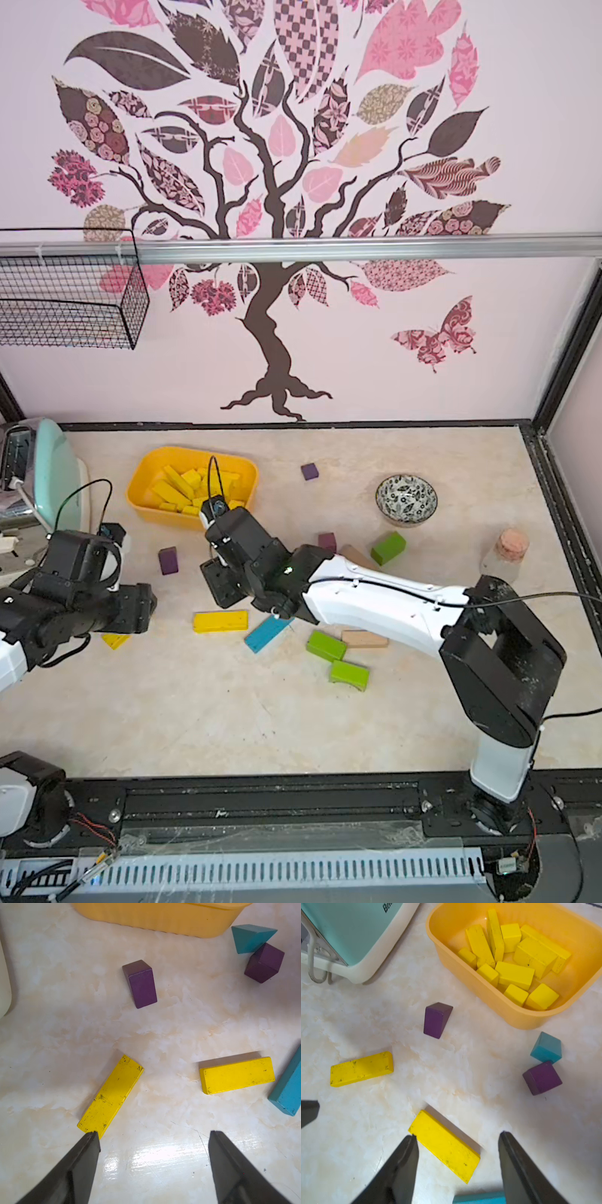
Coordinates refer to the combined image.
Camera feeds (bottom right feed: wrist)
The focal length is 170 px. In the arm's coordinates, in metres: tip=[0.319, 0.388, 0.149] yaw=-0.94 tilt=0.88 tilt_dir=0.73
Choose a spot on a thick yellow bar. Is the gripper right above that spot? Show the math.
Thick yellow bar: pixel (444, 1145)
Where the gripper would land: (470, 1133)
Gap right in the image ~ -0.031 m
Gap up in the image ~ -0.012 m
Image right, in the arm's axes = (cos(yaw), sin(yaw)) = (cos(-0.94), sin(-0.94)) = (0.590, -0.808)
Image up, in the arm's axes = (-sin(yaw), cos(yaw)) = (0.808, 0.590)
Move = gap right * image right + gap up * image up = -0.031 * (0.590, -0.808) + (-0.012) * (0.808, 0.590) = (-0.028, 0.018) m
New position = tip + move = (0.319, 0.388) + (-0.028, 0.018) = (0.291, 0.406) m
Length of the move = sqrt((-0.028)**2 + 0.018**2) = 0.033 m
Lined up (within 0.02 m)? 0.033 >= 0.02, so no
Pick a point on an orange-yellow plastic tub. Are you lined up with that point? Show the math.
Orange-yellow plastic tub: pixel (588, 934)
Where the gripper would land: (470, 1133)
Gap right in the image ~ 0.169 m
Gap up in the image ~ 0.235 m
Image right, in the arm's axes = (cos(yaw), sin(yaw)) = (cos(-0.94), sin(-0.94)) = (0.590, -0.808)
Image up, in the arm's axes = (-sin(yaw), cos(yaw)) = (0.808, 0.590)
Move = gap right * image right + gap up * image up = 0.169 * (0.590, -0.808) + 0.235 * (0.808, 0.590) = (0.290, 0.002) m
New position = tip + move = (0.319, 0.388) + (0.290, 0.002) = (0.609, 0.390) m
Length of the move = sqrt(0.290**2 + 0.002**2) = 0.290 m
Lined up (within 0.02 m)? 0.290 >= 0.02, so no
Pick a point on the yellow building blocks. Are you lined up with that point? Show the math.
Yellow building blocks: pixel (516, 974)
Where the gripper would land: (470, 1133)
Gap right in the image ~ 0.079 m
Gap up in the image ~ 0.216 m
Image right, in the arm's axes = (cos(yaw), sin(yaw)) = (cos(-0.94), sin(-0.94)) = (0.590, -0.808)
Image up, in the arm's axes = (-sin(yaw), cos(yaw)) = (0.808, 0.590)
Move = gap right * image right + gap up * image up = 0.079 * (0.590, -0.808) + 0.216 * (0.808, 0.590) = (0.221, 0.064) m
New position = tip + move = (0.319, 0.388) + (0.221, 0.064) = (0.540, 0.452) m
Length of the move = sqrt(0.221**2 + 0.064**2) = 0.230 m
Lined up (within 0.02 m)? 0.230 >= 0.02, so no
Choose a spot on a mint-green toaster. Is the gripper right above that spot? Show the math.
Mint-green toaster: pixel (348, 931)
Where the gripper would land: (470, 1133)
Gap right in the image ~ -0.171 m
Gap up in the image ~ 0.254 m
Image right, in the arm's axes = (cos(yaw), sin(yaw)) = (cos(-0.94), sin(-0.94)) = (0.590, -0.808)
Image up, in the arm's axes = (-sin(yaw), cos(yaw)) = (0.808, 0.590)
Move = gap right * image right + gap up * image up = -0.171 * (0.590, -0.808) + 0.254 * (0.808, 0.590) = (0.104, 0.288) m
New position = tip + move = (0.319, 0.388) + (0.104, 0.288) = (0.423, 0.676) m
Length of the move = sqrt(0.104**2 + 0.288**2) = 0.306 m
Lined up (within 0.02 m)? 0.306 >= 0.02, so no
